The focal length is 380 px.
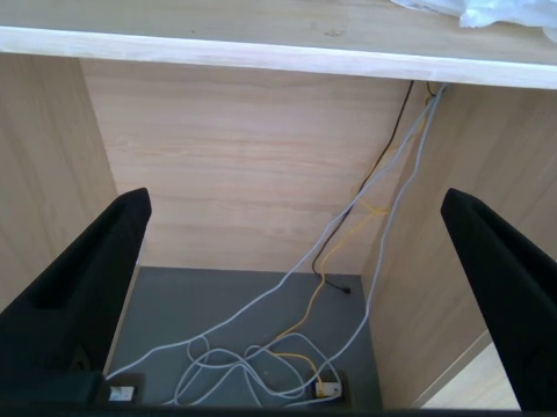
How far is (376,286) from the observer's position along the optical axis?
114.9cm

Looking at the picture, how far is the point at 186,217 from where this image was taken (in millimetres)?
1118

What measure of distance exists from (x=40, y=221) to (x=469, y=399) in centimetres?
89.8

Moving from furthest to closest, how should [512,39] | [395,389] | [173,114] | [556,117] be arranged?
[395,389] > [173,114] > [556,117] > [512,39]

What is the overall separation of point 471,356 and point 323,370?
1.694 ft

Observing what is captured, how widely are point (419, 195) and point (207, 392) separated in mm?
753

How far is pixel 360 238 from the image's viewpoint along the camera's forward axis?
1170 mm

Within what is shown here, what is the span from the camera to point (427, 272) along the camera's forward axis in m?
0.841

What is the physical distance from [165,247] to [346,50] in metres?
1.060

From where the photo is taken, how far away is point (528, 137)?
0.566 m

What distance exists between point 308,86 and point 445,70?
0.600 m

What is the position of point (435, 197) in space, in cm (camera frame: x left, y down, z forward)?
(-33.1, -2.2, 82.3)

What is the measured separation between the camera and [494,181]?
24.92 inches

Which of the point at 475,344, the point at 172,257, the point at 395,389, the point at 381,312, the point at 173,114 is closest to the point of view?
the point at 475,344

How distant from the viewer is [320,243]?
3.898 ft

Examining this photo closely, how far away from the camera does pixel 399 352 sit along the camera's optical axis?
966 mm

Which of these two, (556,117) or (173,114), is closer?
(556,117)

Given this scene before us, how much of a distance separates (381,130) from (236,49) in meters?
0.715

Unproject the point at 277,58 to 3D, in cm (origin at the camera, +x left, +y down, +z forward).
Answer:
(0.0, -9.8, 25.8)

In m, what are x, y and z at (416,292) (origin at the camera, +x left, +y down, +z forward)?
(-0.314, 0.193, 0.890)

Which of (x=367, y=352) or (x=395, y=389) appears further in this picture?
(x=367, y=352)

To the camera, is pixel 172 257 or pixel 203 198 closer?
pixel 203 198

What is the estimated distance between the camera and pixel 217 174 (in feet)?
3.305
